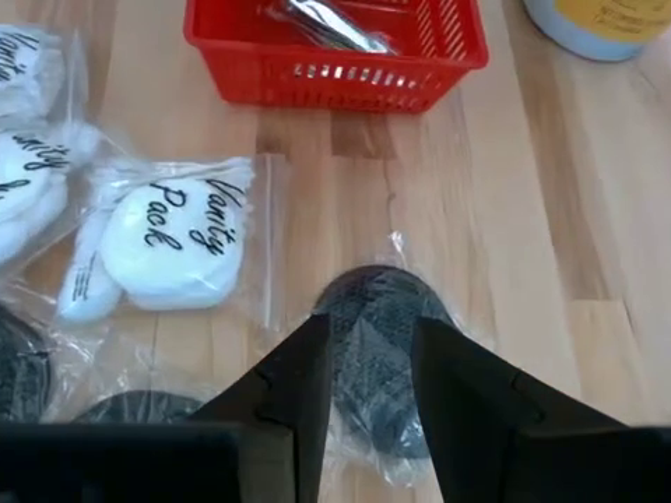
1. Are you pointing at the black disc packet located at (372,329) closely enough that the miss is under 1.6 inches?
No
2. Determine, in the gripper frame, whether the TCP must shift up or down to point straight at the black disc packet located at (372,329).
Down
